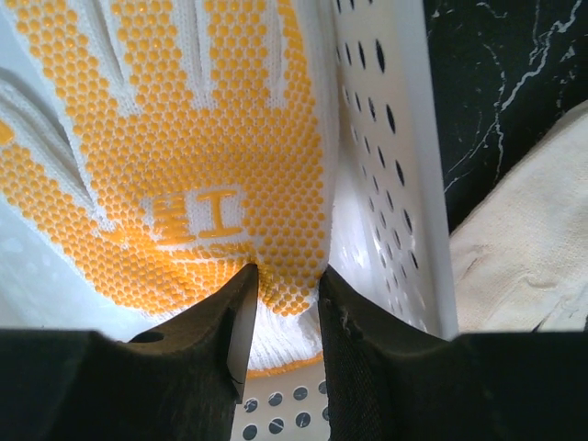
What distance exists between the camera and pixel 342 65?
0.123 m

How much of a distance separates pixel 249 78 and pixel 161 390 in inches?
4.27

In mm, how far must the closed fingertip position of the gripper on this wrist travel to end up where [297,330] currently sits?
40

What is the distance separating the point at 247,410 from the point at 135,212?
129 mm

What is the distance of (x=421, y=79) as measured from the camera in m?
0.074

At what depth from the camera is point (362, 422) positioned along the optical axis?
0.216ft

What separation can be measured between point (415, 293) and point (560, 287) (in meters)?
0.120

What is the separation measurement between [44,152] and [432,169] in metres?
0.139

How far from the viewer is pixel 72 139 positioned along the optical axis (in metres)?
0.134

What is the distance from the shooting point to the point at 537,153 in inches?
6.03

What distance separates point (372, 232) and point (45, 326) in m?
0.185

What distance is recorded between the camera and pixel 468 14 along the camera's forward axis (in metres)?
0.142

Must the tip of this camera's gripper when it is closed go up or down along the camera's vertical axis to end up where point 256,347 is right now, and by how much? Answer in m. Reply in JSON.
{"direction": "down", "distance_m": 0.041}

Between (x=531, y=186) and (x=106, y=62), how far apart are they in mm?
182

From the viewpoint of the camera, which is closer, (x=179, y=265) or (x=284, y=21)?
(x=284, y=21)

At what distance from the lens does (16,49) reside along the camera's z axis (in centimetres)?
12.7

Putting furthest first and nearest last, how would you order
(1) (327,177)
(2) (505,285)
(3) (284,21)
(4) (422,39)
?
(2) (505,285)
(1) (327,177)
(3) (284,21)
(4) (422,39)

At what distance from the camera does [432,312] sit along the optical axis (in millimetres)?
109

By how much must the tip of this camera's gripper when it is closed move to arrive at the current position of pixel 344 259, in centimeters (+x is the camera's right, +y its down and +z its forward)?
(2.9, -0.1, 3.8)

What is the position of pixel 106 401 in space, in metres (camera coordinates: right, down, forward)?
(-0.019, 0.017, 0.035)

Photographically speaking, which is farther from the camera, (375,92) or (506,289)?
(506,289)

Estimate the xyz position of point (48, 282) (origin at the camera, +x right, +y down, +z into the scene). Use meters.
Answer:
(-0.128, 0.030, 0.185)

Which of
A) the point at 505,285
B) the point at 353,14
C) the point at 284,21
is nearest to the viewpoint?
the point at 353,14

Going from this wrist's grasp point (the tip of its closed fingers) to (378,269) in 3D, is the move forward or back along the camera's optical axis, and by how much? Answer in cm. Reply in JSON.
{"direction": "forward", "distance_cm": 3.1}

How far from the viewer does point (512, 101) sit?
0.520ft

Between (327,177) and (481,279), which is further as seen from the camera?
(481,279)

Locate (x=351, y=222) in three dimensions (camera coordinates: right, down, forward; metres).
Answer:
(0.028, -0.001, 0.176)
